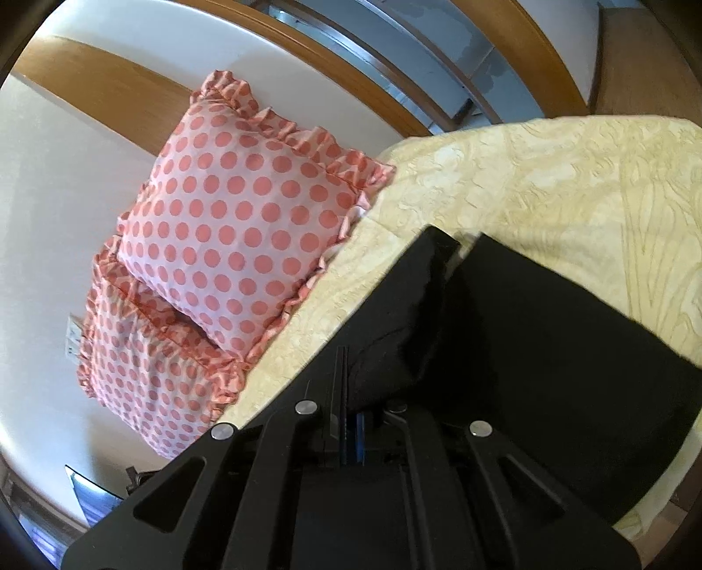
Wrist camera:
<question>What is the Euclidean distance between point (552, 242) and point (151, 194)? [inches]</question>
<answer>approx 21.5 inches</answer>
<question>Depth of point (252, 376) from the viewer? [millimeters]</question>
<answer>Close to 410 millimeters.</answer>
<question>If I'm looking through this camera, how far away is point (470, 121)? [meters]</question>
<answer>1.856 meters.</answer>
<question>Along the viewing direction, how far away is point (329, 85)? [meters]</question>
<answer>Maybe 0.460 meters.</answer>
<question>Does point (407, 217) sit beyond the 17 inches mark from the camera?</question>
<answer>No</answer>
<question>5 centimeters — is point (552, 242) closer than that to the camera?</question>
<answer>No</answer>
